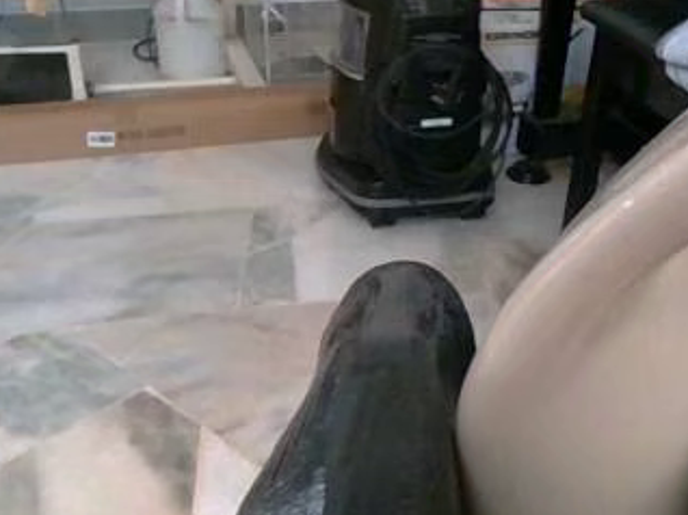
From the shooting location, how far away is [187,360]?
4.273 feet

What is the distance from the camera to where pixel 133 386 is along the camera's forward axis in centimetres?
125.8

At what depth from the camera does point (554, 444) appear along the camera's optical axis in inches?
2.41

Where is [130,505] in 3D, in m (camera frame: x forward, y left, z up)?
(1.074, 0.254, -0.300)

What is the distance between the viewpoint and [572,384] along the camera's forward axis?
0.058 meters

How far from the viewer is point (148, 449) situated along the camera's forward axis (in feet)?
3.783

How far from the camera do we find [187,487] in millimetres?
1095

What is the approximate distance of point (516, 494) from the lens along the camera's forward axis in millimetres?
66

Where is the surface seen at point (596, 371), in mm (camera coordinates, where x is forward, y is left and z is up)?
(57, -17, -8)

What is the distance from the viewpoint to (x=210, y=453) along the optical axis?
45.06 inches

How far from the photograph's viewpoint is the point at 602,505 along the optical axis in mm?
63
